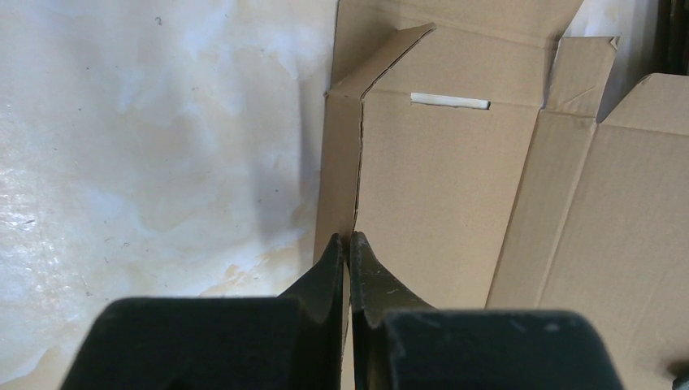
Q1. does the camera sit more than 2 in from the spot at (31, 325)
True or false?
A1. true

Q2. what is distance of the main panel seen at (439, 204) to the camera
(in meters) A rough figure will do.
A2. Estimated at 0.19 m.

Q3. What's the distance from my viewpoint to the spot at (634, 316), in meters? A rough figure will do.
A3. Estimated at 0.22 m.

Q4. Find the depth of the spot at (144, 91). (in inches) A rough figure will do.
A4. I'd estimate 5 in.

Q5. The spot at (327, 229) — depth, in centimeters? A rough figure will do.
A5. 16 cm.

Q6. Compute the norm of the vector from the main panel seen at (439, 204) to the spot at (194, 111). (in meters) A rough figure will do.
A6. Best guess: 0.13 m.

